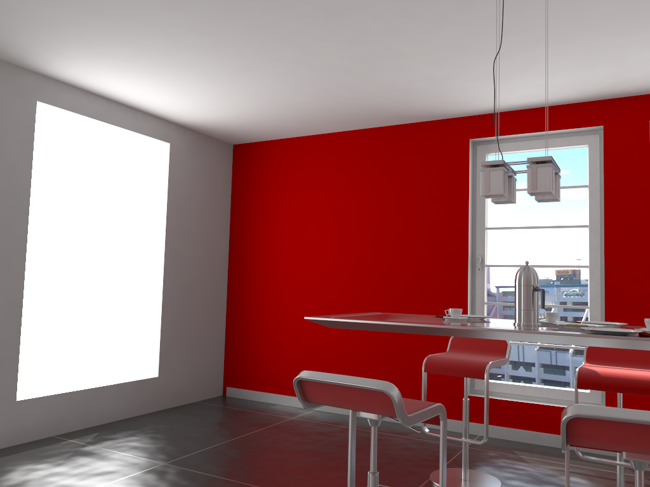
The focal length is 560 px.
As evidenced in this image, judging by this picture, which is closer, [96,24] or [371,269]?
[96,24]

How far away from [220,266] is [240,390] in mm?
1254

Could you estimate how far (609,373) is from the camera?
2.94 meters

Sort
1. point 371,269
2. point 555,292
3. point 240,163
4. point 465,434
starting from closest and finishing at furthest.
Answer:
1. point 465,434
2. point 555,292
3. point 371,269
4. point 240,163

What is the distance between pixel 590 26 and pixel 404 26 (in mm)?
1005

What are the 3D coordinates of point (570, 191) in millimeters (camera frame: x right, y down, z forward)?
(1920, -404, 4394)

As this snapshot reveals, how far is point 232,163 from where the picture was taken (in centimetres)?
592

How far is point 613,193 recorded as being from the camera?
13.6 ft

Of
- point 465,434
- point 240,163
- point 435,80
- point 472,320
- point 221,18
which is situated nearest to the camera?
point 472,320

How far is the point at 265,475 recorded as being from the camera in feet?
11.1

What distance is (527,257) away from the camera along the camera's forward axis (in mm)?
4513

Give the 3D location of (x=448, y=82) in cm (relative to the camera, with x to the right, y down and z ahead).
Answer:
(87, -113, 397)

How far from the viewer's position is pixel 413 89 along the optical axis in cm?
413

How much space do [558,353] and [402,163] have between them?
202cm

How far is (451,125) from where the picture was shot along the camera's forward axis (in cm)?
478

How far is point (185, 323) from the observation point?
528 centimetres

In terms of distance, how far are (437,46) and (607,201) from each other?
1826mm

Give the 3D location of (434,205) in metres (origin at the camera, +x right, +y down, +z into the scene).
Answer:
(0.93, -0.33, 4.80)

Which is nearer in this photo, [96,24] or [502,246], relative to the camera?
[96,24]

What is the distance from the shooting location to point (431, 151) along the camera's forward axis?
4846 millimetres

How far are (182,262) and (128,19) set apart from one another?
257 cm

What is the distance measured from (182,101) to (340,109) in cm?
128
